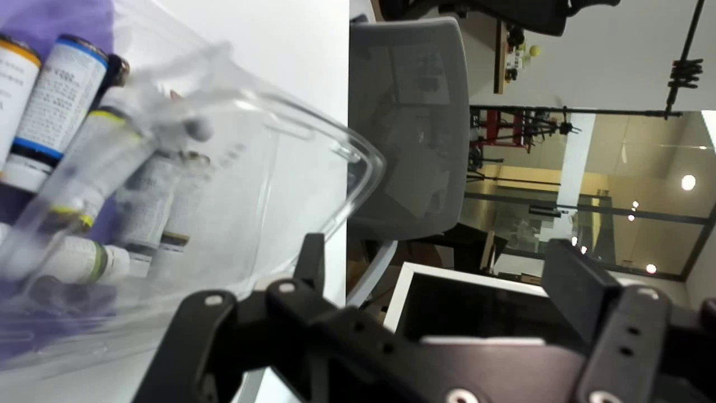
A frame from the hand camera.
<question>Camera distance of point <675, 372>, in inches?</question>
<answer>4.6</answer>
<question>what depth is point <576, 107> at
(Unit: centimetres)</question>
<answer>312.7</answer>
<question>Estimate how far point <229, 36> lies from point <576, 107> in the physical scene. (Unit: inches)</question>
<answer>132.2</answer>
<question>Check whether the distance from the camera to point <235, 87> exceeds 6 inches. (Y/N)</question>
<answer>Y</answer>
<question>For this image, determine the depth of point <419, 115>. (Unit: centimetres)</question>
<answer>77.3</answer>
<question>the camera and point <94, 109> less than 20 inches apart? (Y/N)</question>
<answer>Y</answer>
